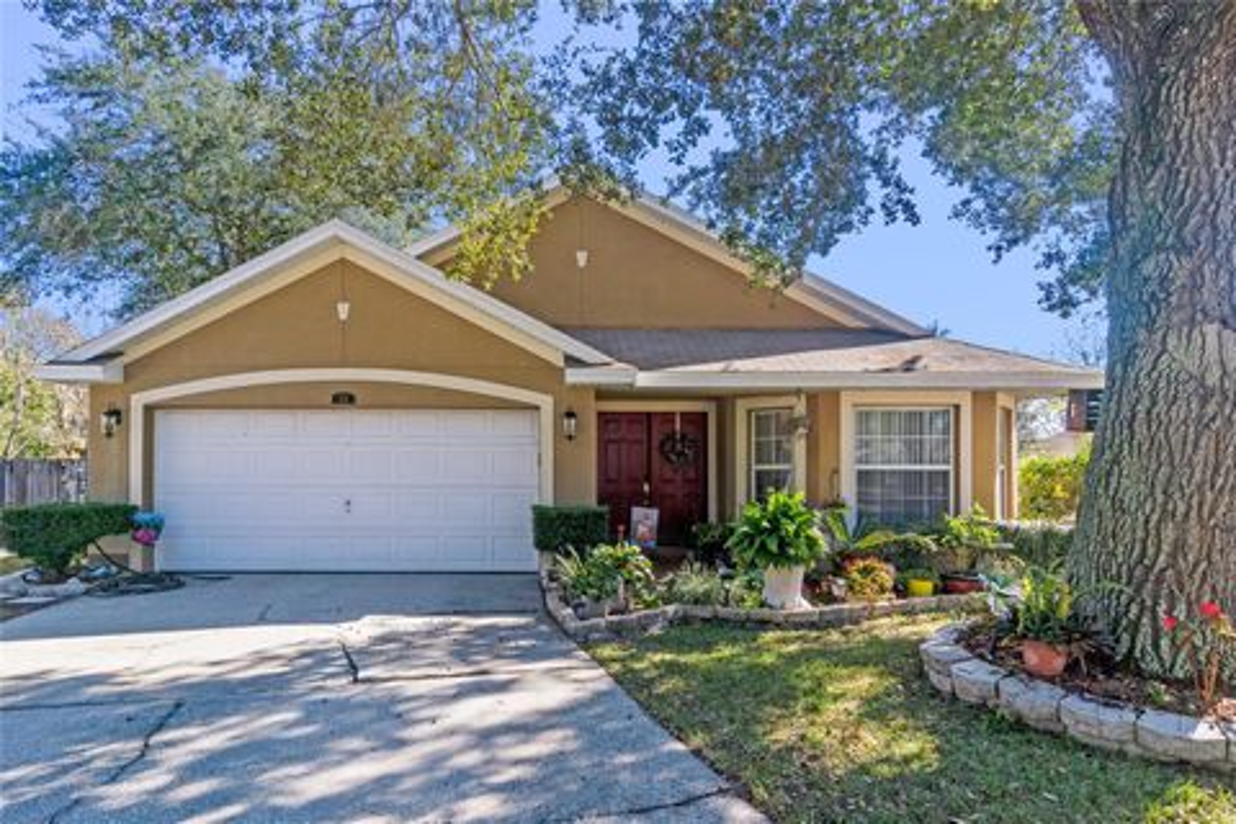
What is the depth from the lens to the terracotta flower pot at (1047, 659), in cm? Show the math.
Edges: (1022, 658), (1068, 658)
True span across the line of sight: about 29.2 cm
Apparent span = 1068 - 1022 = 46 px
Focal length: about 790 px
Depth = focal length * true span / apparent span = 790 * 29.2 / 46 = 501.5 cm
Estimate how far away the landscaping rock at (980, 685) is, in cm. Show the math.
Edges: (951, 674), (1003, 674)
True span across the line of sight: about 33.4 cm
Apparent span = 1003 - 951 = 52 px
Depth = focal length * true span / apparent span = 790 * 33.4 / 52 = 507.4 cm
